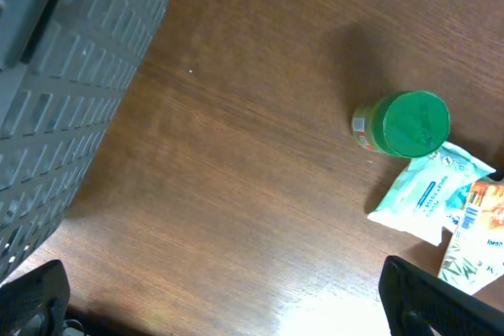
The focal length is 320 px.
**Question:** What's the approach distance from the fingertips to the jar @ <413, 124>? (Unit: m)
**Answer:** 0.218 metres.

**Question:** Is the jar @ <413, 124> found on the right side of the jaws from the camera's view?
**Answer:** Yes.

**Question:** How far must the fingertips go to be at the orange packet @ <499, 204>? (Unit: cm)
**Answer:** 39.0 centimetres.

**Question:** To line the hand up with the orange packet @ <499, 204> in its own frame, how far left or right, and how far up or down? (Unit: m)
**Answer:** 0.299 metres right, 0.119 metres down.

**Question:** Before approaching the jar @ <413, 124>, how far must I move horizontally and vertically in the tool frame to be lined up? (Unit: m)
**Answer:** 0.179 metres right, 0.027 metres down.

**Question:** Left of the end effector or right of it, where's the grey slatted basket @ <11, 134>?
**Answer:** Left.

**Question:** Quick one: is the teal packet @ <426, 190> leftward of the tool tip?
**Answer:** No.

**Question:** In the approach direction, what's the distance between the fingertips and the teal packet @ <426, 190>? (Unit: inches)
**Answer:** 9.3 inches.

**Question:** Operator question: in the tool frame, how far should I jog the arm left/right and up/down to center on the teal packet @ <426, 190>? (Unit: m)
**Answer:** 0.226 metres right, 0.112 metres down.

